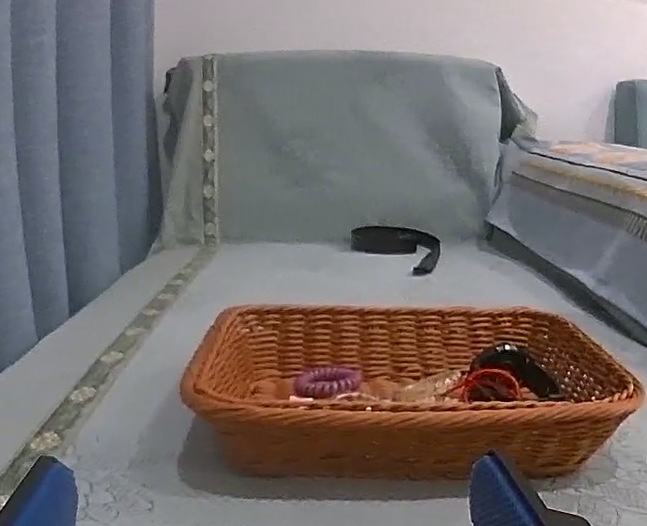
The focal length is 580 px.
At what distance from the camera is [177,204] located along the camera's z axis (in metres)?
1.268

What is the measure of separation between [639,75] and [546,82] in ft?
1.066

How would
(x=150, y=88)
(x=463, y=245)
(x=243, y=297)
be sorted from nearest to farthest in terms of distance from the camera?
(x=243, y=297) → (x=463, y=245) → (x=150, y=88)

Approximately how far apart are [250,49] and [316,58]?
0.693 feet

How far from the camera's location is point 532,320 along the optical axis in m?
0.476

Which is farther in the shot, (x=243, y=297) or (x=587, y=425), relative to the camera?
(x=243, y=297)

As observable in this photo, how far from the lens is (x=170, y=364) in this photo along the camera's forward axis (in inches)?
20.78

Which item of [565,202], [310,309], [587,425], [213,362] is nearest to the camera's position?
[587,425]

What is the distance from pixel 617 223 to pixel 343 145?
67.5cm

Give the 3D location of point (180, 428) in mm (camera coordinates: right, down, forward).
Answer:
(-104, 122, 403)

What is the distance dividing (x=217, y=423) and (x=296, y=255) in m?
0.798

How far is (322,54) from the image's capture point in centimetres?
130.5

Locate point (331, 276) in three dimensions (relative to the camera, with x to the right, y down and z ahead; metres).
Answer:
(0.013, 0.021, 0.901)

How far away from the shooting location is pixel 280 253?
1.132 meters

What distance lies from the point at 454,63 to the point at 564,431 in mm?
1180

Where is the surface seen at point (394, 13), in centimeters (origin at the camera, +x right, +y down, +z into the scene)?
(19.4, -65.1, 140.3)

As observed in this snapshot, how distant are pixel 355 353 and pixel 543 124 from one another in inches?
49.07

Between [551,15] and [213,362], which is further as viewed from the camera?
[551,15]

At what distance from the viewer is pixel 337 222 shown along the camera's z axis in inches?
50.31

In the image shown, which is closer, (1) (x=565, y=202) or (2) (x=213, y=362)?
(2) (x=213, y=362)

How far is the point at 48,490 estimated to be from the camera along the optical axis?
95mm

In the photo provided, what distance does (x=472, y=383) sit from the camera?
38.2 cm

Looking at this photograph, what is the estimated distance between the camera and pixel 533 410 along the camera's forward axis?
0.303 meters
